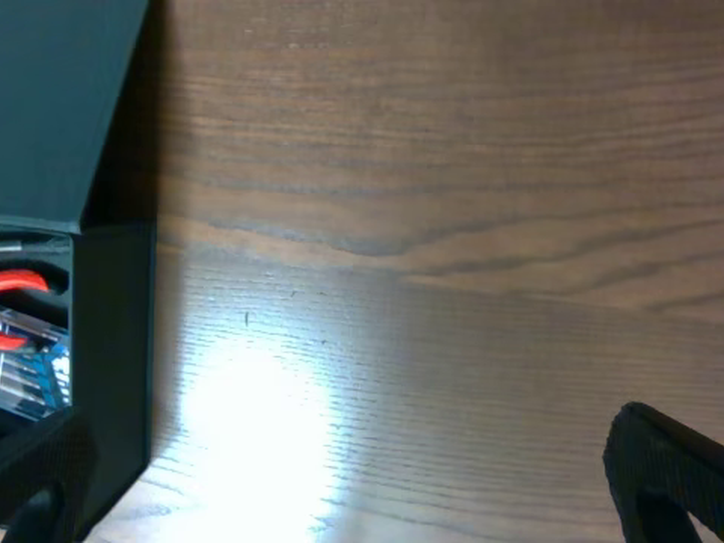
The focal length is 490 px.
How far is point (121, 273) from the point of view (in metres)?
0.282

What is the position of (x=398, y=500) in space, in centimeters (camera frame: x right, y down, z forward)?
(2.4, 15.4, 33.2)

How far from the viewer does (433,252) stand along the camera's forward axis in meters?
0.302

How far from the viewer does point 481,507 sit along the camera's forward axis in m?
0.327

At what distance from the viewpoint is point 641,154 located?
0.283 meters

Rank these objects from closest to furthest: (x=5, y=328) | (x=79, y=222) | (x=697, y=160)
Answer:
(x=79, y=222) → (x=697, y=160) → (x=5, y=328)

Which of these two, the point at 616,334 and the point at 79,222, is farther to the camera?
the point at 616,334

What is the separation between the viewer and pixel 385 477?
330 millimetres

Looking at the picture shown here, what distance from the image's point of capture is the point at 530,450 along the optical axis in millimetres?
318

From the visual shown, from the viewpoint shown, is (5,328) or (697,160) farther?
(5,328)

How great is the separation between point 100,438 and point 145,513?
13.20 inches

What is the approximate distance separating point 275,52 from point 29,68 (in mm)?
141

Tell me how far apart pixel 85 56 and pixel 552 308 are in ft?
1.010

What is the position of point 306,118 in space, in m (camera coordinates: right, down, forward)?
(-0.034, -0.093, 0.294)

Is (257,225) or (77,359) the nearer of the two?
(77,359)

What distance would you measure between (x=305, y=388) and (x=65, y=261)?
18.7 centimetres

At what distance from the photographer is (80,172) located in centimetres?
24.1

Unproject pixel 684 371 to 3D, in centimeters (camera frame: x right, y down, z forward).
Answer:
(18.9, 5.9, 30.1)

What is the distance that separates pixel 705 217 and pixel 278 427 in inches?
11.28

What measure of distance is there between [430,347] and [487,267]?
61mm

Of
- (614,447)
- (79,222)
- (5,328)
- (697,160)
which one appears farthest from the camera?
(5,328)

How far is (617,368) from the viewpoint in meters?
0.304

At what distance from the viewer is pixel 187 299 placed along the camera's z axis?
0.321 meters
